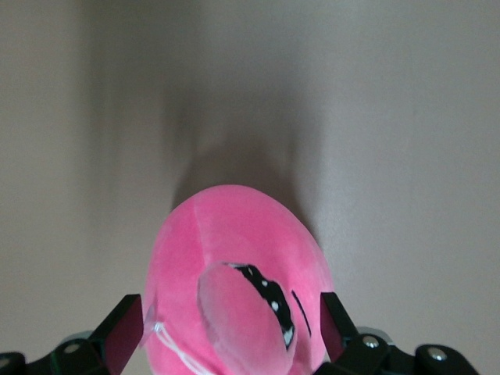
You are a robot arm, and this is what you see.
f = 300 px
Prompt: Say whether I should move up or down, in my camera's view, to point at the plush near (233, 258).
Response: up

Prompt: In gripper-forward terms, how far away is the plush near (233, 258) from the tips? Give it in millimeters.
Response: 20 mm

